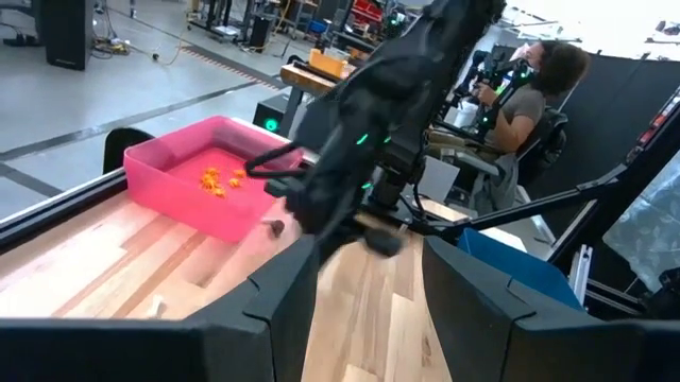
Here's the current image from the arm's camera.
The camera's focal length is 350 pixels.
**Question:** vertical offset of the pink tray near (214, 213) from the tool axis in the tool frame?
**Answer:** down 12.2 cm

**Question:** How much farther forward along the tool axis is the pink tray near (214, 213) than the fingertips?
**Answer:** around 31.5 cm

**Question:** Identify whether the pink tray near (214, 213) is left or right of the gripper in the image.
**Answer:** left

